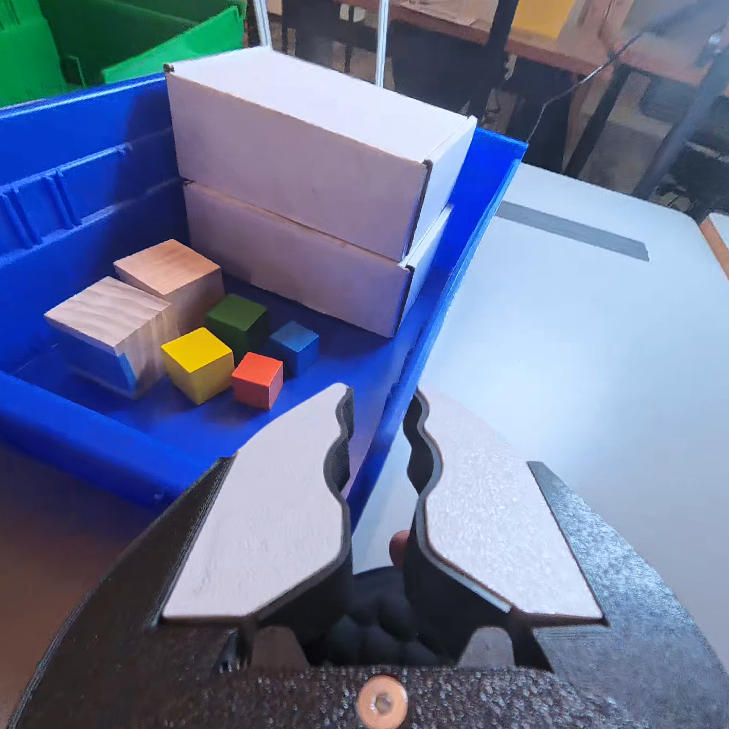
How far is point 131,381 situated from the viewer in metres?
0.211

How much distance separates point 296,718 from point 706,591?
0.818ft

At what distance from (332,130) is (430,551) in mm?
217

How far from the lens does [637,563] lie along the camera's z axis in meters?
0.065

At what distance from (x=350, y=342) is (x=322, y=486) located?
0.196 meters

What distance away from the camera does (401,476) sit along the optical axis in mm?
217

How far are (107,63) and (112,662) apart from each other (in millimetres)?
611

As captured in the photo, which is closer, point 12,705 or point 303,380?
point 12,705

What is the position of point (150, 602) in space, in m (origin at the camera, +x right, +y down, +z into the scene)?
(-0.033, 0.038, 0.062)

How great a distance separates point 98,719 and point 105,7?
0.612 metres

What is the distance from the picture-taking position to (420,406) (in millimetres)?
113

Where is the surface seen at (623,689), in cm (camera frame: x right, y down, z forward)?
(3.4, 4.3, 4.8)

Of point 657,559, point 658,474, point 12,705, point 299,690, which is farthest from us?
point 658,474

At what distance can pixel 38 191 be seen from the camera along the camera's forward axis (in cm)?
21.5

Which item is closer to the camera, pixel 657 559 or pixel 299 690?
pixel 299 690

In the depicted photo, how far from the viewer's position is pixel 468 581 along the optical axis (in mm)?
63

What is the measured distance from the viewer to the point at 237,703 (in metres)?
0.045

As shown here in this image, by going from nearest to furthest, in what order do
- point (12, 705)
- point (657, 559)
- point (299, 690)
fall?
point (299, 690) → point (12, 705) → point (657, 559)

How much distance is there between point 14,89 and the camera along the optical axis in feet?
1.473

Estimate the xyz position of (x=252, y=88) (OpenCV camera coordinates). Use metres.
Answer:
(-0.059, -0.145, 0.247)

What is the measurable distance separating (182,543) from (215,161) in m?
0.245

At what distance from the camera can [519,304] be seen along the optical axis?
352 millimetres
